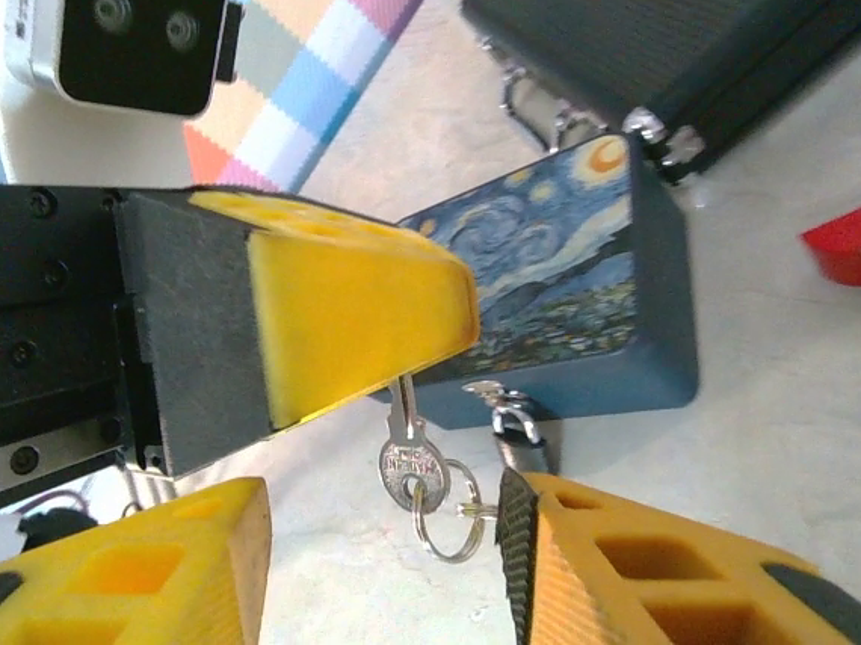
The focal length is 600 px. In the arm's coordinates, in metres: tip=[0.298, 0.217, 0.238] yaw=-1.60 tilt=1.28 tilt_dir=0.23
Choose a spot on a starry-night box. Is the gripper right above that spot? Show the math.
Starry-night box: at (579, 268)
Where the gripper would land: below the picture
Error right in the picture ≈ -0.004 m
Error up in the picture ≈ 0.158 m
Picture right, in the arm's axes = (cos(yaw), sin(yaw)) = (cos(-1.60), sin(-1.60)) = (-0.029, -1.000)
Picture up, in the arm's axes = (-sin(yaw), cos(yaw)) = (1.000, -0.029)
Move = error right × picture right + error up × picture up = -0.004 × (-0.029, -1.000) + 0.158 × (1.000, -0.029) = (0.158, -0.001) m
Goal = tip + move = (0.298, 0.217) + (0.158, -0.001) = (0.456, 0.216) m
Distance to move = √(0.158² + (-0.001)²) = 0.158 m
Lined up (within 0.02 m)? 0.158 ≥ 0.02, so no
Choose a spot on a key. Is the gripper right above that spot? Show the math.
Key: at (407, 452)
Where the gripper would land: below the picture
Error right in the picture ≈ -0.009 m
Error up in the picture ≈ 0.018 m
Picture right, in the arm's axes = (cos(yaw), sin(yaw)) = (cos(-1.60), sin(-1.60)) = (-0.029, -1.000)
Picture up, in the arm's axes = (-sin(yaw), cos(yaw)) = (1.000, -0.029)
Move = error right × picture right + error up × picture up = -0.009 × (-0.029, -1.000) + 0.018 × (1.000, -0.029) = (0.018, 0.008) m
Goal = tip + move = (0.298, 0.217) + (0.018, 0.008) = (0.316, 0.225) m
Distance to move = √(0.018² + 0.008²) = 0.01970 m
Lined up (within 0.02 m)? 0.01970 < 0.02, so yes
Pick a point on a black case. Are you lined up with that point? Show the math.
Black case: at (688, 26)
Where the gripper would land: below the picture
Error right in the picture ≈ 0.091 m
Error up in the picture ≈ 0.282 m
Picture right, in the arm's axes = (cos(yaw), sin(yaw)) = (cos(-1.60), sin(-1.60)) = (-0.029, -1.000)
Picture up, in the arm's axes = (-sin(yaw), cos(yaw)) = (1.000, -0.029)
Move = error right × picture right + error up × picture up = 0.091 × (-0.029, -1.000) + 0.282 × (1.000, -0.029) = (0.279, -0.099) m
Goal = tip + move = (0.298, 0.217) + (0.279, -0.099) = (0.577, 0.118) m
Distance to move = √(0.279² + (-0.099)²) = 0.296 m
Lined up (within 0.02 m)? 0.296 ≥ 0.02, so no
